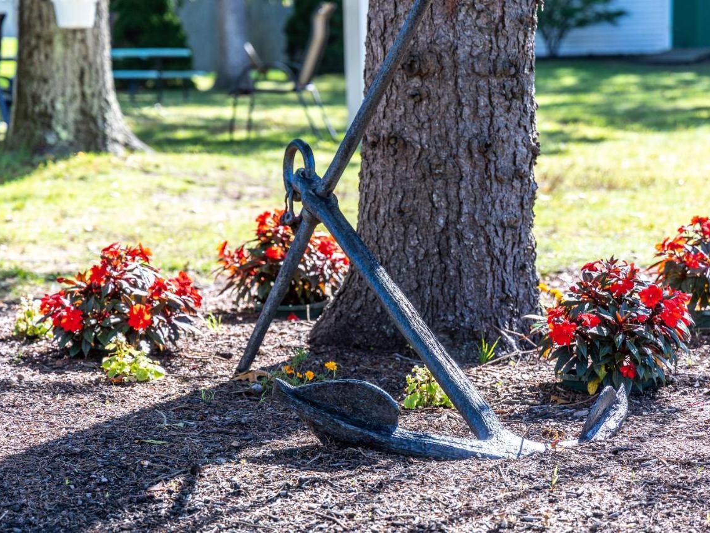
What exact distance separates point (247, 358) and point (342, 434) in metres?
0.86

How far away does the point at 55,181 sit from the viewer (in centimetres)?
778

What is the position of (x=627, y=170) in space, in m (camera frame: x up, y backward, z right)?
(0.87, -8.39, 2.46)

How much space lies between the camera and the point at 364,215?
12.6 ft

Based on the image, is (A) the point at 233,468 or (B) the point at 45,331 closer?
(A) the point at 233,468

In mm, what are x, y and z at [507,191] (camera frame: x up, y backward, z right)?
(294, -3665, 599)

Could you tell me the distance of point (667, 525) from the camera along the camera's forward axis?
7.44ft

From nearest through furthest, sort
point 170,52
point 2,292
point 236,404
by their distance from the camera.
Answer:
point 236,404, point 2,292, point 170,52

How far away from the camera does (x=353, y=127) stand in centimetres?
292

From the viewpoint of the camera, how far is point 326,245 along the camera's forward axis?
14.6 feet

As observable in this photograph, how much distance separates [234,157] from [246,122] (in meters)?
2.93

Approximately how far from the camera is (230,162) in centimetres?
892

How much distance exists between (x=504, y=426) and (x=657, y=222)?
387 cm

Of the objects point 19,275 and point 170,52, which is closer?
point 19,275

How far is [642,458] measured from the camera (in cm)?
264

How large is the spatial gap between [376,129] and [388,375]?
97cm

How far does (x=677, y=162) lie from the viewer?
8674 mm

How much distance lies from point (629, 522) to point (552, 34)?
70.4 feet

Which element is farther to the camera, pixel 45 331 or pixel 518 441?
pixel 45 331

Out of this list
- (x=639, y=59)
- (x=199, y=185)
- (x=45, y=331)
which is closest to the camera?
(x=45, y=331)

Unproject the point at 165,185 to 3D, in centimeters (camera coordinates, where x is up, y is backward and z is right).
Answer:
(67, -782, -158)

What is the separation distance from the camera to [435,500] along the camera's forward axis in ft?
7.88

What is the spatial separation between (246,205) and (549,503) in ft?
17.4
